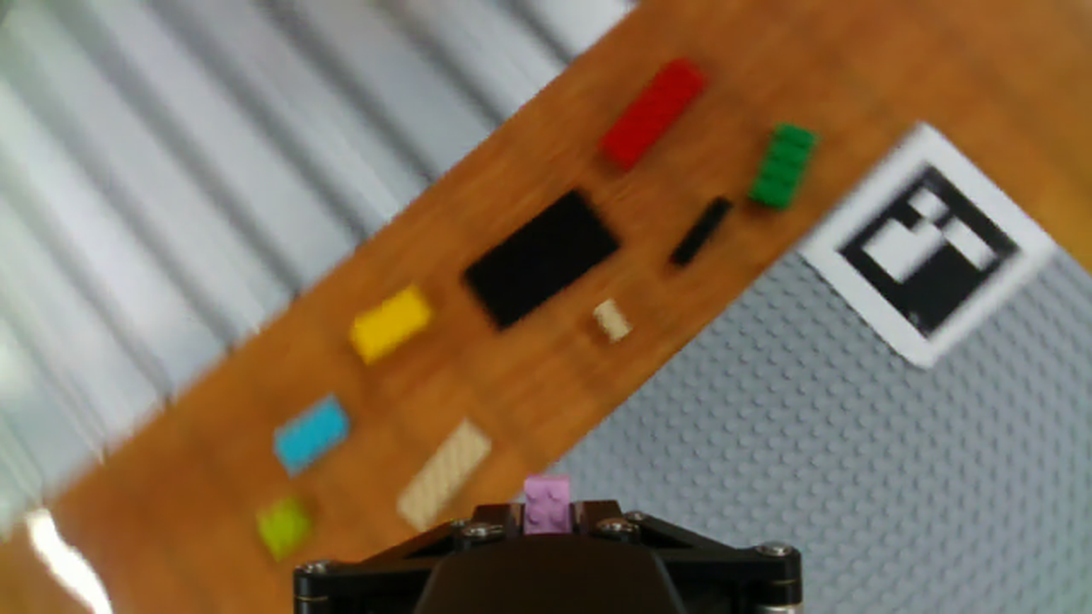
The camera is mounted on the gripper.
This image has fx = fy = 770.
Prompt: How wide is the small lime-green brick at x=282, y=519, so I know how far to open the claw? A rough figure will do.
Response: 2 centimetres, roughly.

